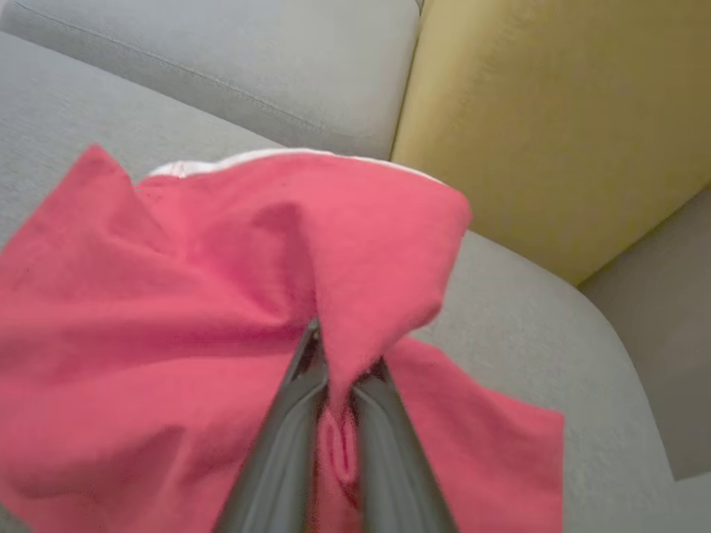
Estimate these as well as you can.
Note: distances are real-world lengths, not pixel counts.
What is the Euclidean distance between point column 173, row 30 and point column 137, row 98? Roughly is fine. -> About 23 cm.
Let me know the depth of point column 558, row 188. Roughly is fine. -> About 46 cm.
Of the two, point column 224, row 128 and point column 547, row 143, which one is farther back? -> Point column 547, row 143.
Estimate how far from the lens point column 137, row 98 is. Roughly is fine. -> About 29 cm.
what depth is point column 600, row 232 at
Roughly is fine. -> About 50 cm.
